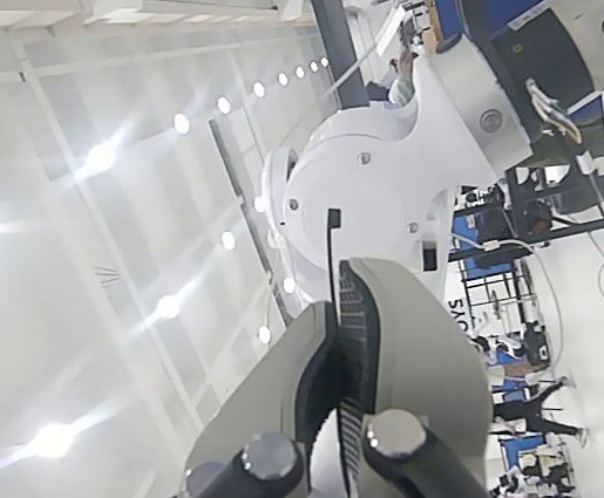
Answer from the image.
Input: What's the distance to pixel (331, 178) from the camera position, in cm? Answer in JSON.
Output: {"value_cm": 31}
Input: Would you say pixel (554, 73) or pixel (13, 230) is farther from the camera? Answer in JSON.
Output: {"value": "pixel (13, 230)"}
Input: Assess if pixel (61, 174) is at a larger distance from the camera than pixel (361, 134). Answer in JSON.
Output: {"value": true}
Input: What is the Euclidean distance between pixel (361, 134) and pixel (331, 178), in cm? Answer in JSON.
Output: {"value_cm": 3}
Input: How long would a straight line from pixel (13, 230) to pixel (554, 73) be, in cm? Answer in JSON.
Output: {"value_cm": 456}
